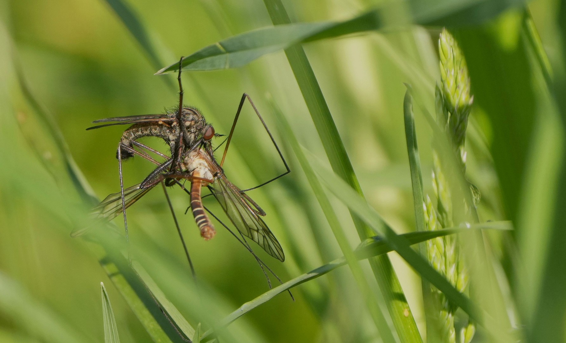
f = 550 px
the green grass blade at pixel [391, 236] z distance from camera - 2.6 in
